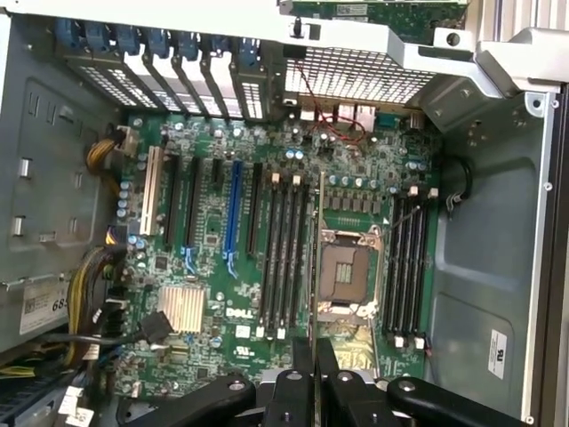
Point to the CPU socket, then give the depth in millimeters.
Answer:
[346,271], 353 millimeters

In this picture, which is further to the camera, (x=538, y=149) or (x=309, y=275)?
(x=309, y=275)

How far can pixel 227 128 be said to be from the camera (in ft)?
1.166

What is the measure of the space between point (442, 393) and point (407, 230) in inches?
11.05

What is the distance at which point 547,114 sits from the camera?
0.685 feet

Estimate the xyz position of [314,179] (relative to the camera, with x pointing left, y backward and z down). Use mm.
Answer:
(-31, -356, -39)

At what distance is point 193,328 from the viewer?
341mm

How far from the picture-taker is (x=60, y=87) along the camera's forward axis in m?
0.253

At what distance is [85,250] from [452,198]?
0.344 metres

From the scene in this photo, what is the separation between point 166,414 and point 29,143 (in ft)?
0.740

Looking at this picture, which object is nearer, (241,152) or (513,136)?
(513,136)

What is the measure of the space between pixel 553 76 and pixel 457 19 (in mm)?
129

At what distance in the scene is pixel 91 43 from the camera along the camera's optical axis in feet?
0.772

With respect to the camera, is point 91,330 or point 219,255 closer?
point 91,330

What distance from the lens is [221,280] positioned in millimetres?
351

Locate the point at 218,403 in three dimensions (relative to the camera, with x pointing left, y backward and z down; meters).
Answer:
(0.016, -0.085, 0.045)

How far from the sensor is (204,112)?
13.56 inches

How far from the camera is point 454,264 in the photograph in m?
0.325
